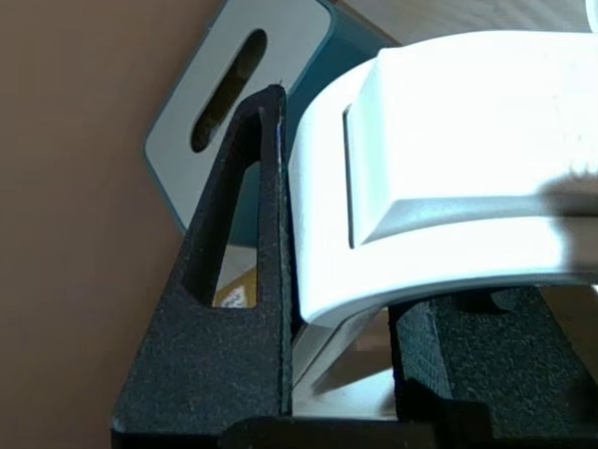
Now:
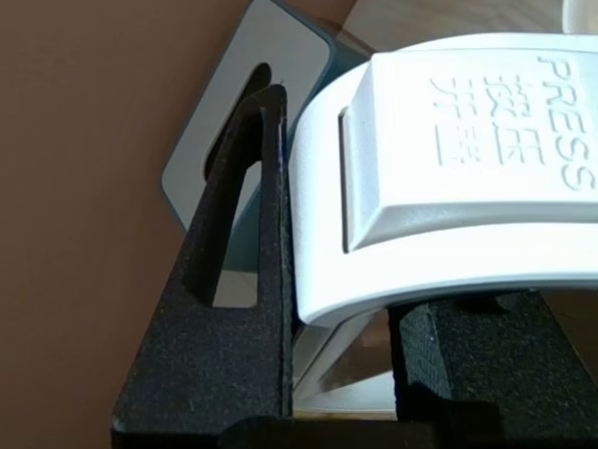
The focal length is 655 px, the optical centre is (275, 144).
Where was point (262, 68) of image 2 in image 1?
[258, 35]
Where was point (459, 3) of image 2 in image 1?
out of view
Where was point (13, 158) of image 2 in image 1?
out of view
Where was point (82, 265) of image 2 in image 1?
[57, 231]
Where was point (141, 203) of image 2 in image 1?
[122, 170]
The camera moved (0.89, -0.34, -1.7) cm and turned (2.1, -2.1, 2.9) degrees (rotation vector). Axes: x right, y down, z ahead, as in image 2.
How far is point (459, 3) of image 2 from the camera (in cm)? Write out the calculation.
Same point in image 1: out of view, so can't triangulate
Depth ≈ 44.5 cm
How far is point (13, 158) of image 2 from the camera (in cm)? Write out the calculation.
Same point in image 1: out of view, so can't triangulate
Depth ≈ 45.5 cm
